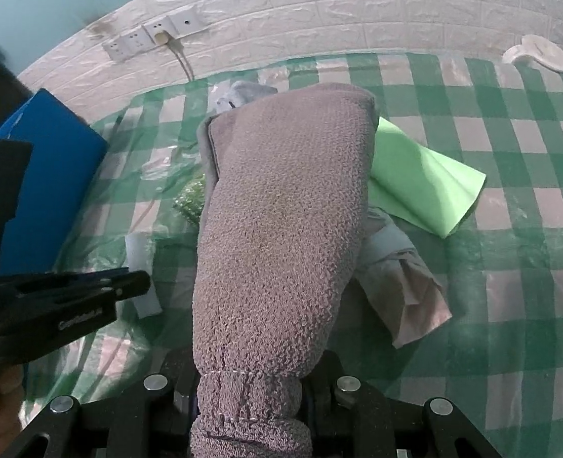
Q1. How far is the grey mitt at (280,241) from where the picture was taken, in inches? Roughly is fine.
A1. 4 in.

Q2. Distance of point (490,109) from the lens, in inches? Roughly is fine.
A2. 9 in.

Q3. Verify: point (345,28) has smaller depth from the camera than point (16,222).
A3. No.

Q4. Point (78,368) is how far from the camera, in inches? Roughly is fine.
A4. 8 in.

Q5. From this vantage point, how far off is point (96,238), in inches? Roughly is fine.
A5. 10 in.

